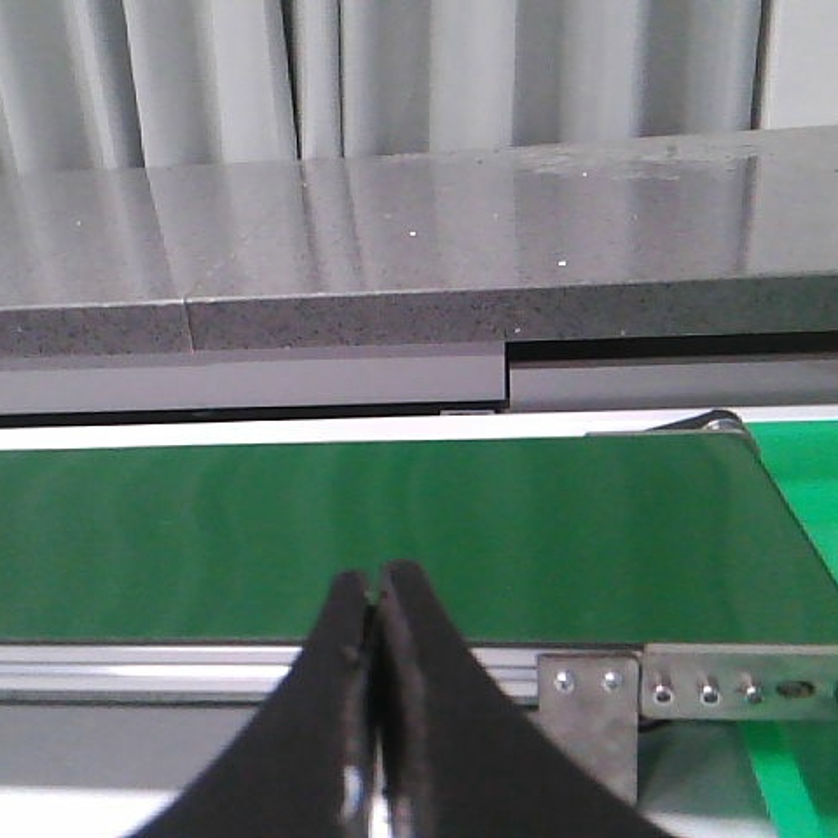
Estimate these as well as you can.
Sideways, where's the bracket at pixel [758, 681] compared to the fingertips? -> Right by 4.8 inches.
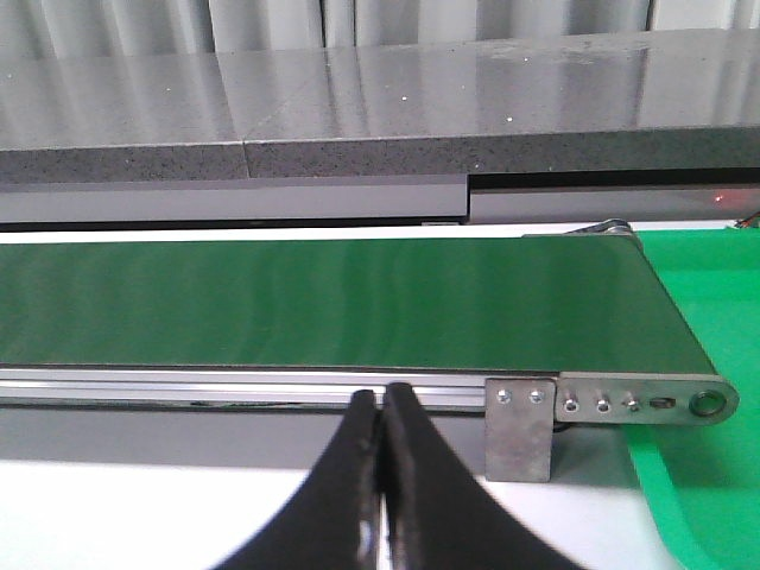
Sideways, where's the green tray at pixel [700, 498] compared to the fingertips? -> Right by 6.2 inches.
